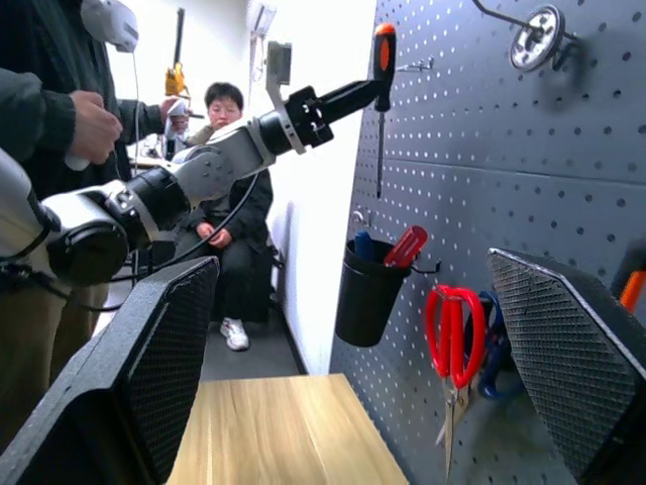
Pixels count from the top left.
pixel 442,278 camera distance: 0.460 m.
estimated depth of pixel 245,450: 0.533 m.
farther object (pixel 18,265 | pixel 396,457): Pixel 396,457.
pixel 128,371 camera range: 0.060 m.
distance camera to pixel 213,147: 0.405 m.
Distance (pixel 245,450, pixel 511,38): 0.569 m.
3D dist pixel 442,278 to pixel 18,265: 0.413 m.
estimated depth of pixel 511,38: 0.362 m.
